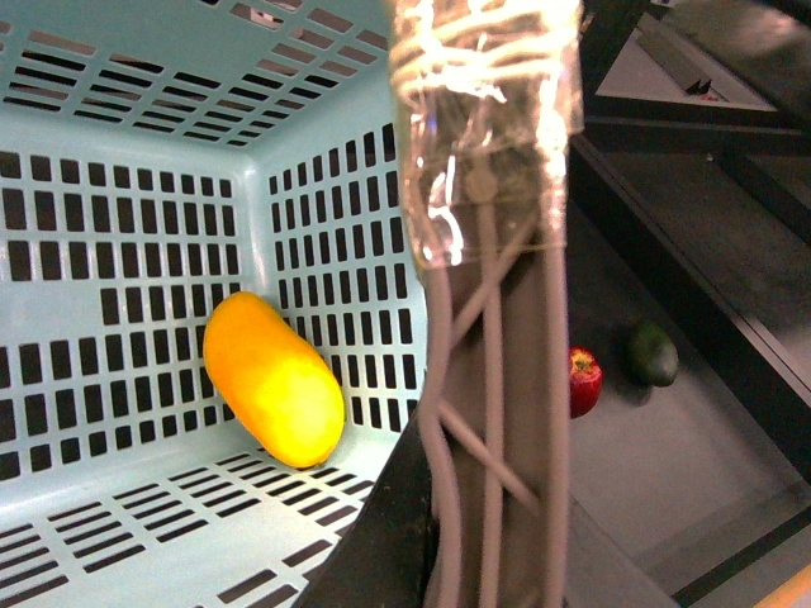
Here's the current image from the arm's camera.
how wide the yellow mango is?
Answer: 0.057 meters
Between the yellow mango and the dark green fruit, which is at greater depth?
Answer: the dark green fruit
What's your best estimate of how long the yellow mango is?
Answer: 0.105 meters
